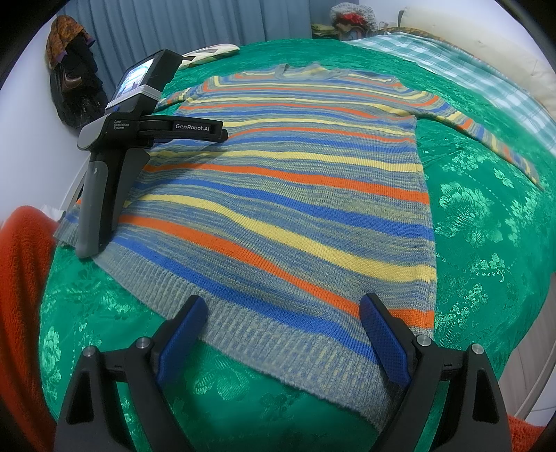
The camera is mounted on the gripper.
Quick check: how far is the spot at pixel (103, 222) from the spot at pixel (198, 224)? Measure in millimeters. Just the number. 93
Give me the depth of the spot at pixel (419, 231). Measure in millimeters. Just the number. 125
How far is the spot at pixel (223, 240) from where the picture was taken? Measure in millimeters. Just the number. 137
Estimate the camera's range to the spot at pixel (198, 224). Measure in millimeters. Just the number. 147
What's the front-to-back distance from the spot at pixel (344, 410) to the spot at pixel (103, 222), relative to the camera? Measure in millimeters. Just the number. 62
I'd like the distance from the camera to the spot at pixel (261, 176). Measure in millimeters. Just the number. 168
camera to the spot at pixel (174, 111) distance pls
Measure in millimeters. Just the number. 315
